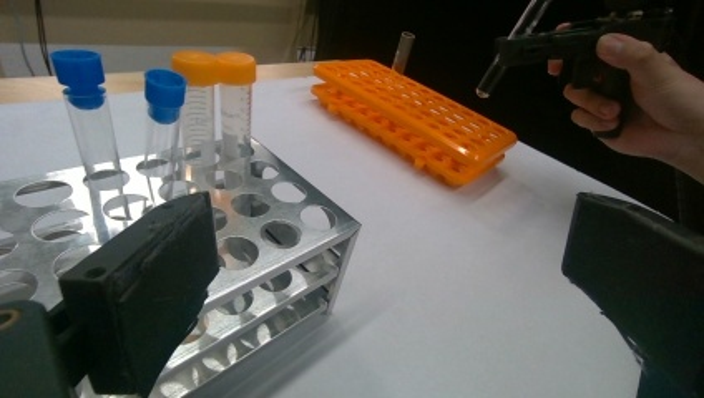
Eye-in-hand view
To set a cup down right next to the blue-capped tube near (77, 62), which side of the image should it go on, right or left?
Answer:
left
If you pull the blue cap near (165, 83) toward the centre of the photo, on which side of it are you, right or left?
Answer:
right
